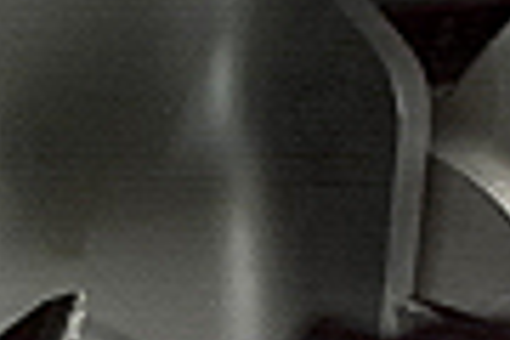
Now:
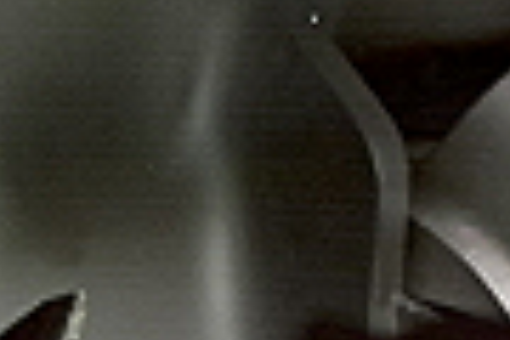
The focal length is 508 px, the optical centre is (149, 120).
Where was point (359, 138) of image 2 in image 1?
[381, 74]
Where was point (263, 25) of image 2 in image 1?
out of view
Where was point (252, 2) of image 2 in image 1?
out of view
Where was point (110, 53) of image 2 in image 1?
out of view
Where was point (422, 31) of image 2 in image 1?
out of view
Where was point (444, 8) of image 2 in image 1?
out of view
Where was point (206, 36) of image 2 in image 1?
out of view
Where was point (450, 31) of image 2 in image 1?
out of view
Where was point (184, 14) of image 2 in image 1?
out of view
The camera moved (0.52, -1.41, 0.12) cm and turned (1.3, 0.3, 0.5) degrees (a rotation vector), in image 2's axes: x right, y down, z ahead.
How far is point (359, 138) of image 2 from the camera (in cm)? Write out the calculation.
In image 1: (381, 74)
Lens distortion: small
Corrected for the turn = (381, 74) rotated by (-1.3, -0.3, -0.5) degrees = (377, 84)
Disparity in y = 84 - 138 = -54 px
Pixels from centre = 84 - 120 = -36 px
Depth = (focal length · move down - pixels from centre · move ahead) / disparity = (508 · (-1.41) - (-36) · 0.12) / (-54) = (-716.28 - (-4.32)) / (-54) = -711.96 / (-54) = 13.2 cm
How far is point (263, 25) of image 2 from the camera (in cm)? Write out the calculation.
In image 1: out of view, so can't triangulate
Depth by eye ≈ 15.0 cm
